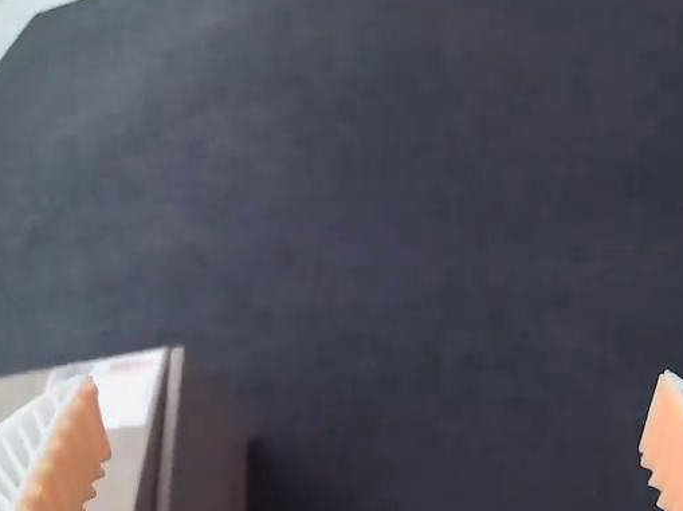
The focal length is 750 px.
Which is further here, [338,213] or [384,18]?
[384,18]

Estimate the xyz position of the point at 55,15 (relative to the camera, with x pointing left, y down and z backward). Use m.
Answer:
(0.428, -0.361, -0.965)

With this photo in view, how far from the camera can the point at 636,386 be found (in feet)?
1.181

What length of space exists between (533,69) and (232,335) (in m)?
0.315

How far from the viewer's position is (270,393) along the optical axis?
422mm

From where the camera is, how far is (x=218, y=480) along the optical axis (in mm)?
346

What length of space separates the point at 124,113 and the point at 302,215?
278 mm

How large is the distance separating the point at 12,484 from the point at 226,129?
0.536 meters

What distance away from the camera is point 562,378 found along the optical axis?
0.377 meters

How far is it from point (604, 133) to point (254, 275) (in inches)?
10.38

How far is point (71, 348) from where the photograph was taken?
1.613 feet

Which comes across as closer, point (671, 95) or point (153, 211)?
point (671, 95)

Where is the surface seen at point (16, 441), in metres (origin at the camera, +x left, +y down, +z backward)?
(0.054, 0.030, -0.107)

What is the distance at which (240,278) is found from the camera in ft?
1.609

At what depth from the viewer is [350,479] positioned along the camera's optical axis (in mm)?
371

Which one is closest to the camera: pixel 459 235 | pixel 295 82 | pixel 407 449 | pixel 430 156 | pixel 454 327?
pixel 407 449

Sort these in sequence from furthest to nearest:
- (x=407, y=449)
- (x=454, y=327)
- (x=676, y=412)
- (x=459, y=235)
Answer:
(x=459, y=235), (x=454, y=327), (x=407, y=449), (x=676, y=412)

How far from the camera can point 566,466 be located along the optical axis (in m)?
0.343

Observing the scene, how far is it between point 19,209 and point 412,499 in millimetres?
470

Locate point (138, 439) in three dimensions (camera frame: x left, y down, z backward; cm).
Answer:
(8.7, 7.8, -29.7)

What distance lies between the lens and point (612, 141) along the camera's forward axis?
0.485 metres

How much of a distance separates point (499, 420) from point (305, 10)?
0.502 meters

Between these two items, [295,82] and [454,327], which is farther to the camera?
[295,82]
